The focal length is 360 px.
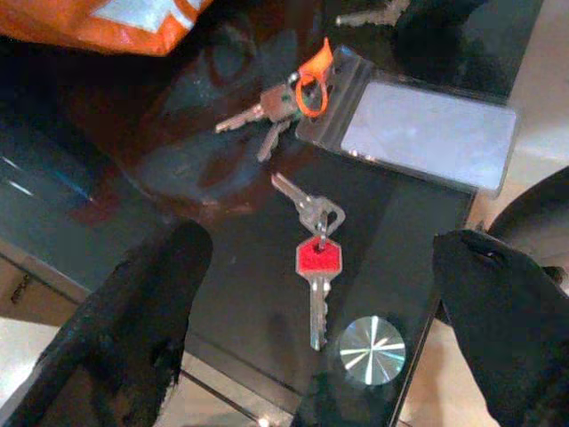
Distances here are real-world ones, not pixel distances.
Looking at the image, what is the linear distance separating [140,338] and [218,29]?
10.21 inches

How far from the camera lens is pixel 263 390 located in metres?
0.168

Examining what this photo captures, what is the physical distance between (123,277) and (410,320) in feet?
0.451

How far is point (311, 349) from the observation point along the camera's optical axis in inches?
6.64

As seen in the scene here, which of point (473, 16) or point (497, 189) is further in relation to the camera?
point (473, 16)

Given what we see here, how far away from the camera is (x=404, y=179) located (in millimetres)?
190

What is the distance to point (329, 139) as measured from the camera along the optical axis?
0.203 m

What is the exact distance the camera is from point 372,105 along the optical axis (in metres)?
0.208

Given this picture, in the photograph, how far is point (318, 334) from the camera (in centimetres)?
16.5

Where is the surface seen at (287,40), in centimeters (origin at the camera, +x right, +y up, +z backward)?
(0.0, 11.9, -25.0)

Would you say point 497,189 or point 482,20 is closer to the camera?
point 497,189

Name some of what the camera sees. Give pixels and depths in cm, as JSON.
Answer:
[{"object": "red tag", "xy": [317, 267], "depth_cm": 17.2}]

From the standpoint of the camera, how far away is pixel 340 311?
0.565 ft

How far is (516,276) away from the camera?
7.0 cm

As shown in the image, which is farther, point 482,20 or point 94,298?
point 482,20

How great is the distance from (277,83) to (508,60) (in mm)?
139

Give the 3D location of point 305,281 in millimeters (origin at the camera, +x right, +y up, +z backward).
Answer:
(9, -34, -179)

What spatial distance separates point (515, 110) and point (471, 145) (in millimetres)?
33
